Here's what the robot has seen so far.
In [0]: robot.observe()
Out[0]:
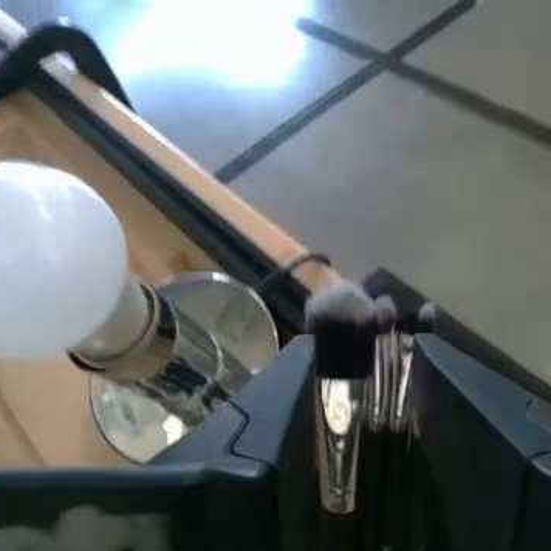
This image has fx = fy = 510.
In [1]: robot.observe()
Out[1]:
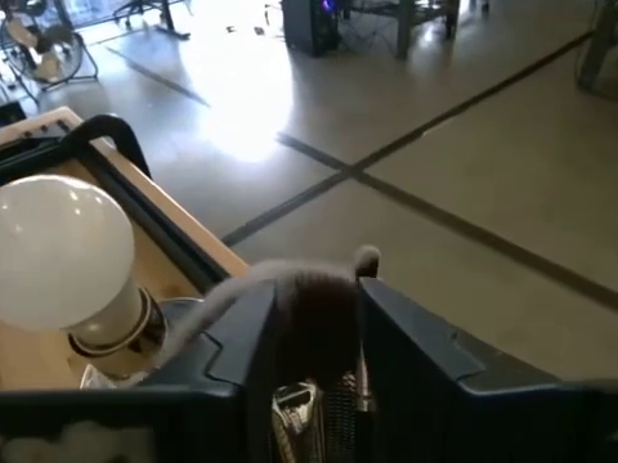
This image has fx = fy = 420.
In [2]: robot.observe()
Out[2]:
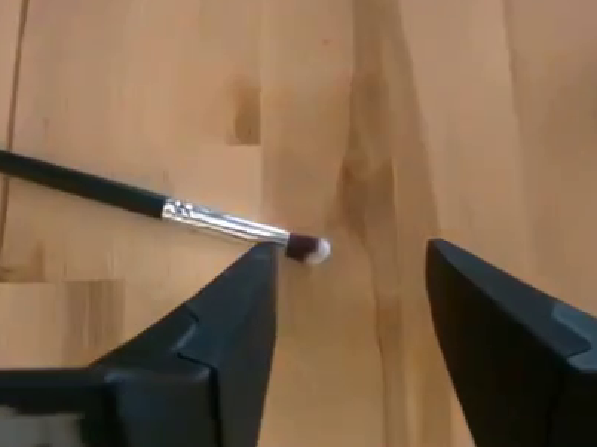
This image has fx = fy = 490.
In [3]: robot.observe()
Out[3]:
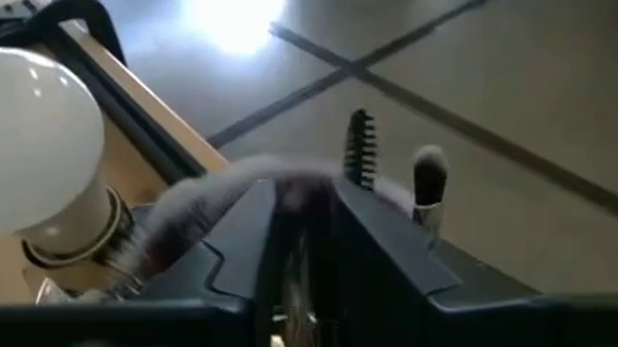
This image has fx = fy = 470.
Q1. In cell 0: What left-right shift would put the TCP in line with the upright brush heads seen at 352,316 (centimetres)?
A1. I'd say 0.4 centimeters to the left.

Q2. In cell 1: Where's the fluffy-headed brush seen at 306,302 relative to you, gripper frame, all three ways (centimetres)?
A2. Approximately 0.4 centimeters to the left, 0.6 centimeters down and 0.9 centimeters forward.

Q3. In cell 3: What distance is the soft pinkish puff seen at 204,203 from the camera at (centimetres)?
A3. The camera is 11.4 centimeters from the soft pinkish puff seen at 204,203.

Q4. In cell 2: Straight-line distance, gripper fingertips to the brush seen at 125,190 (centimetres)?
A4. Roughly 9.0 centimeters.

